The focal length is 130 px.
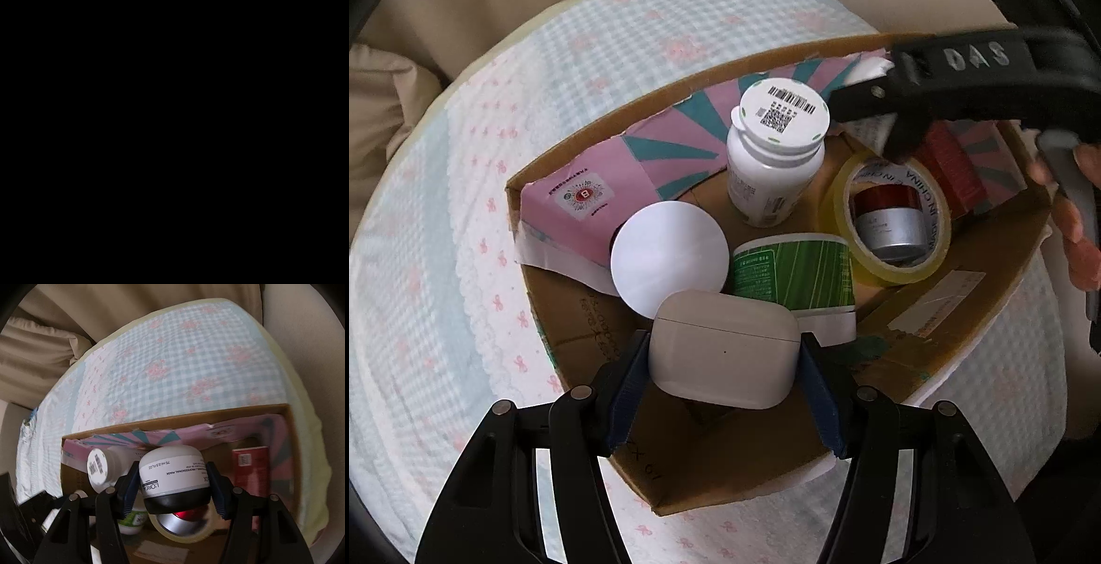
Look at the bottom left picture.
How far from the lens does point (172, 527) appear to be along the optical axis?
0.408 feet

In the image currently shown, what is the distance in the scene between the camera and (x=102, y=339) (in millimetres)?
473

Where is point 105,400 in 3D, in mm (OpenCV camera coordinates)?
(-163, -73, 287)

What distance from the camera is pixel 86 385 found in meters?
0.352

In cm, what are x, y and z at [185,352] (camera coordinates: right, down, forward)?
(2.6, -15.4, 22.8)

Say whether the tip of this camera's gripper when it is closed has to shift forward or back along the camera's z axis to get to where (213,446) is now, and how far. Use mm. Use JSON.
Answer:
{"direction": "forward", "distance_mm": 37}

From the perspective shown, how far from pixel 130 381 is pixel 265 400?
0.262 metres

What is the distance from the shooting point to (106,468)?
4.22 inches

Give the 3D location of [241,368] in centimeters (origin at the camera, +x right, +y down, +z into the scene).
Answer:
(11.2, -10.1, 17.9)

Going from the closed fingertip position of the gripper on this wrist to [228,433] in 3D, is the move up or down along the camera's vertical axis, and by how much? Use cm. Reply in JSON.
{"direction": "up", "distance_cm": 3.3}

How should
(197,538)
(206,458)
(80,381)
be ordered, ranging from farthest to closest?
(80,381) → (206,458) → (197,538)

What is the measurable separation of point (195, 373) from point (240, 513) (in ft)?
0.691

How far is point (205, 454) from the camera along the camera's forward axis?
17.2 centimetres

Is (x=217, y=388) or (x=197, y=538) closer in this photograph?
(x=197, y=538)

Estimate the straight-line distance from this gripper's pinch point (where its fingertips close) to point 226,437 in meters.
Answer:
0.064

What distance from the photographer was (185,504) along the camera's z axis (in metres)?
0.078

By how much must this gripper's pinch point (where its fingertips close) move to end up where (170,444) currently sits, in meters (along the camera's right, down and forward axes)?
(-0.004, -0.021, 0.012)

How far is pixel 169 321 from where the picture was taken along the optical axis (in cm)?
27.5

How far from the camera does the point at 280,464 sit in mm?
84

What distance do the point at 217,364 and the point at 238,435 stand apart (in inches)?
5.33

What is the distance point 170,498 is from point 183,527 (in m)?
0.082

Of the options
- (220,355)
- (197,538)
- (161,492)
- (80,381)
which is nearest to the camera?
(161,492)

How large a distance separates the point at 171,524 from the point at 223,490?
94 millimetres

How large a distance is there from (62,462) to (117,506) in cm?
18.8

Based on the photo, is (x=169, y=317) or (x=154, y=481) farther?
(x=169, y=317)

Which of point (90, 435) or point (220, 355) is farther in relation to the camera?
point (220, 355)

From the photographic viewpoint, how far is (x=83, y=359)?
17.48 inches
